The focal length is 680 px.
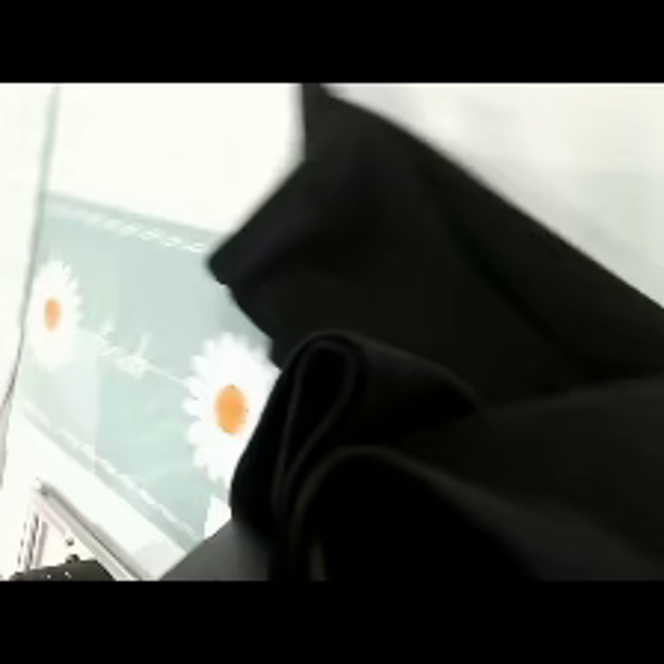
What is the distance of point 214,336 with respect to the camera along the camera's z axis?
0.554 meters

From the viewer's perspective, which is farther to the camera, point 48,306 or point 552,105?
point 48,306

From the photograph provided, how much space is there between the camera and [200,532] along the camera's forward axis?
570 mm

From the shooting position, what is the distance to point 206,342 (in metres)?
0.562

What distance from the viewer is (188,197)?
58.2 centimetres

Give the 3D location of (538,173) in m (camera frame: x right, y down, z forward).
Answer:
(0.135, -0.106, 0.368)

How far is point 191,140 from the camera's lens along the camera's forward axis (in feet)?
1.902

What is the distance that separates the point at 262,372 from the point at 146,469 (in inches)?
7.31

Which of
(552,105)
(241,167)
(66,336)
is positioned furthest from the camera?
(66,336)

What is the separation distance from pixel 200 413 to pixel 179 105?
27.0cm

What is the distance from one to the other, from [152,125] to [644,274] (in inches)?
17.82

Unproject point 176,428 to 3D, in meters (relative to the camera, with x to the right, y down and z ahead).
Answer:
(-0.098, 0.052, 0.595)

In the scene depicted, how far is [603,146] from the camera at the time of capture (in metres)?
0.344

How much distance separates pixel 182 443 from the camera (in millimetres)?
587

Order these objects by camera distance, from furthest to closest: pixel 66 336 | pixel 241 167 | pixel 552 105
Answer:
pixel 66 336
pixel 241 167
pixel 552 105

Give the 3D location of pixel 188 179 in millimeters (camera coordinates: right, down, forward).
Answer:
(-86, -163, 583)

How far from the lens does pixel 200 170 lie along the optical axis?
571mm

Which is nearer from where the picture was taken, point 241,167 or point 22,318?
point 241,167

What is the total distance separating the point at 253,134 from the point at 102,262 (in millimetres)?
239

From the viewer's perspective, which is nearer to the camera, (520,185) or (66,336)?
(520,185)

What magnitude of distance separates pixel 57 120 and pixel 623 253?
63.1cm

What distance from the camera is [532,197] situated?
37.0 cm

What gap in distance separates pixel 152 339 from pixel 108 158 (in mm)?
201
